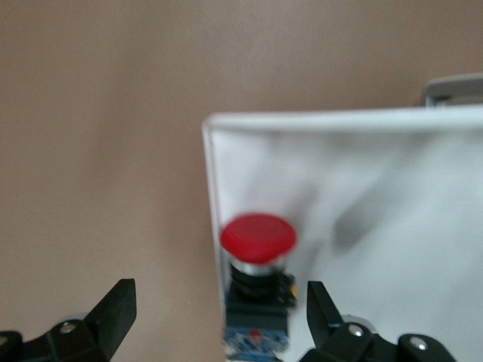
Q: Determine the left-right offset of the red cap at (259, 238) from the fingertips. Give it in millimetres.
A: Right: 21 millimetres.
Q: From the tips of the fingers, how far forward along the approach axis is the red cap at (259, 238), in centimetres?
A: 2.1 centimetres.
